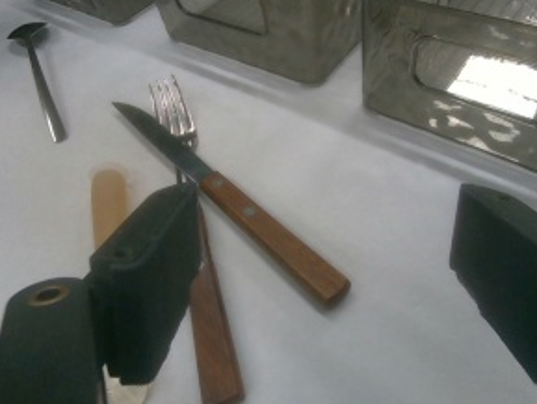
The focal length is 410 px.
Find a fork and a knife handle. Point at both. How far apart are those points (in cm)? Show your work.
Fork: pixel (216, 367), depth ≈ 15.9 cm
Knife handle: pixel (314, 274), depth ≈ 17.9 cm
Difference in the image plane ≈ 5.2 cm
Depth difference = 17.9 - 15.9 = 2.0 cm
Straight-line distance = √(difference in the image plane² + depth difference²) = √(5.2² + 2.0²) = 5.6 cm
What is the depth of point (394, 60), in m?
0.213
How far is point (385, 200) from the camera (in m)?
0.212
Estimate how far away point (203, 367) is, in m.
0.160
